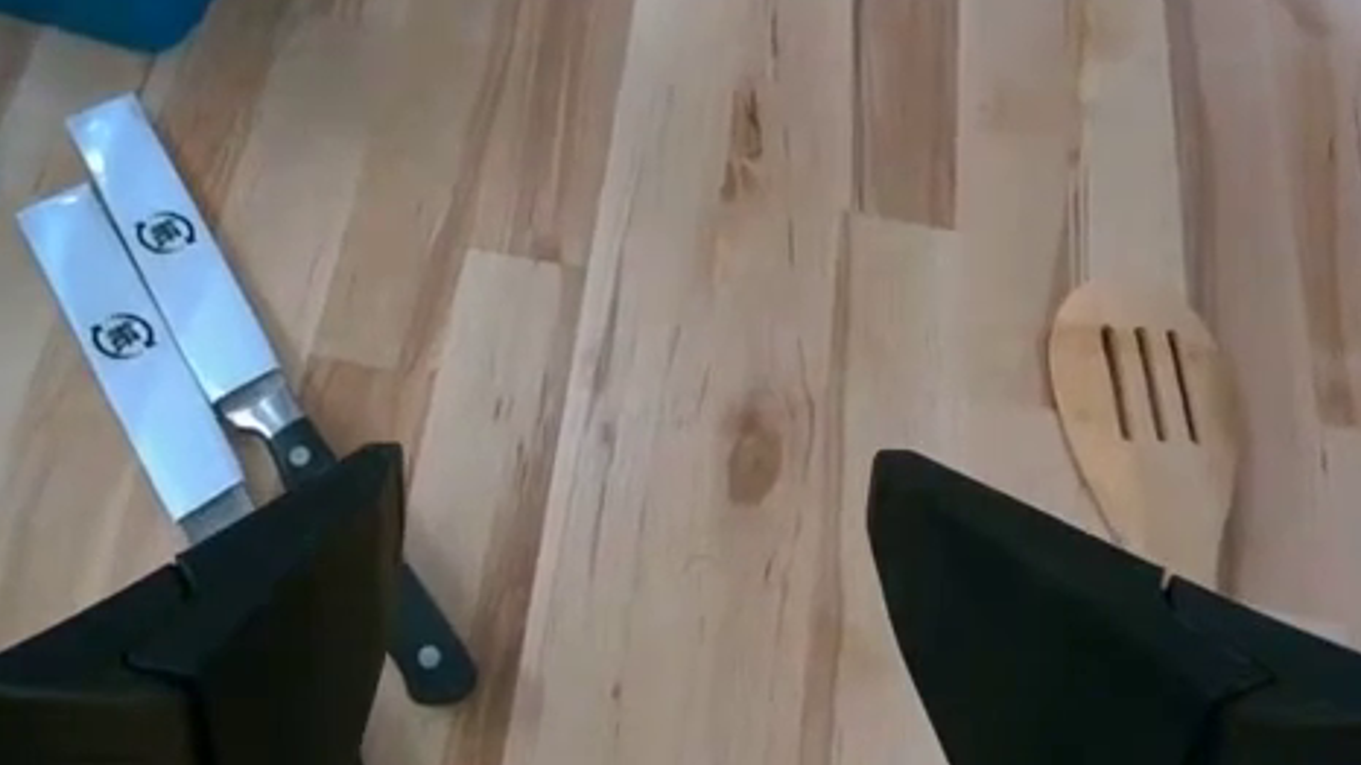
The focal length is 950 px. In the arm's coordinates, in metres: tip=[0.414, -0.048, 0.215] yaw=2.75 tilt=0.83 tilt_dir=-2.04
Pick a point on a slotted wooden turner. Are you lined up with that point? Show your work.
Slotted wooden turner: at (1137, 407)
Going straight down, the gripper lands at: (538, 710)
Error right in the picture ≈ 0.207 m
Error up in the picture ≈ 0.098 m
Picture right, in the arm's axes = (cos(yaw), sin(yaw)) = (cos(2.75), sin(2.75)) = (-0.924, 0.382)
Picture up, in the arm's axes = (-sin(yaw), cos(yaw)) = (-0.382, -0.924)
Move = error right × picture right + error up × picture up = 0.207 × (-0.924, 0.382) + 0.098 × (-0.382, -0.924) = (-0.229, -0.011) m
Goal = tip + move = (0.414, -0.048) + (-0.229, -0.011) = (0.185, -0.059) m
Distance to move = √((-0.229)² + (-0.011)²) = 0.229 m
Lined up (within 0.02 m)? 0.229 ≥ 0.02, so no
